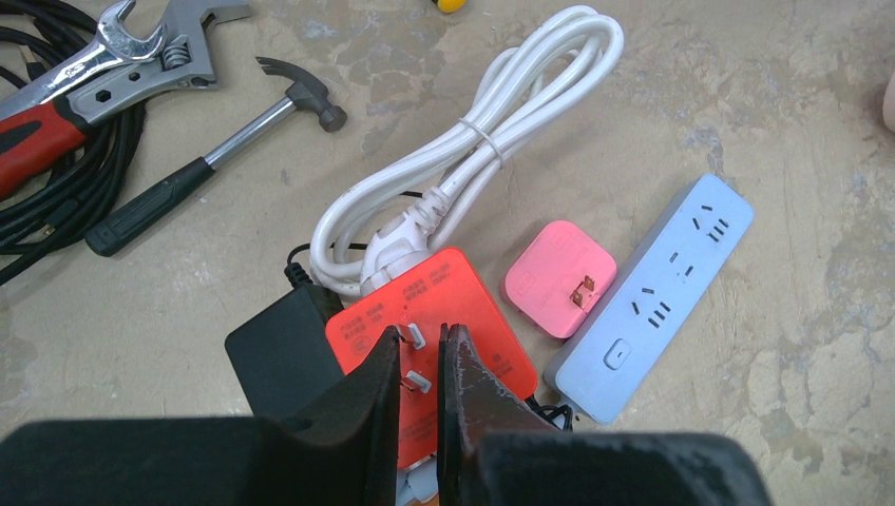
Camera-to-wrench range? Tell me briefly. The depth is 267 mm.
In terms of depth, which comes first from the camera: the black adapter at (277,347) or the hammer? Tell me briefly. The black adapter is the nearer one.
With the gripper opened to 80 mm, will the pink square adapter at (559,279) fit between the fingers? Yes.
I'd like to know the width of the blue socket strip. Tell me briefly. Probably around 47 mm.
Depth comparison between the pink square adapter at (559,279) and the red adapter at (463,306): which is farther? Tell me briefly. The farther one is the pink square adapter.
